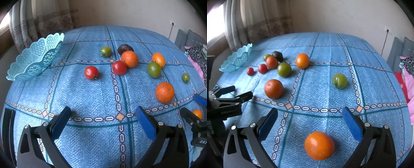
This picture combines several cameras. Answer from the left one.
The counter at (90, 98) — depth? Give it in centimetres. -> 12.9 centimetres.
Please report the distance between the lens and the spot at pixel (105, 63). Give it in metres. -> 0.180 metres.
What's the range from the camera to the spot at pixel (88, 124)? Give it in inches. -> 4.1 inches.
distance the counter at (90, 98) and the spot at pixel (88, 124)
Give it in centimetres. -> 4.4 centimetres.
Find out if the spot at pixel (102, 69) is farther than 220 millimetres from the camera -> Nope.
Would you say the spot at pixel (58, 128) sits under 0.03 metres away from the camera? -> Nope.
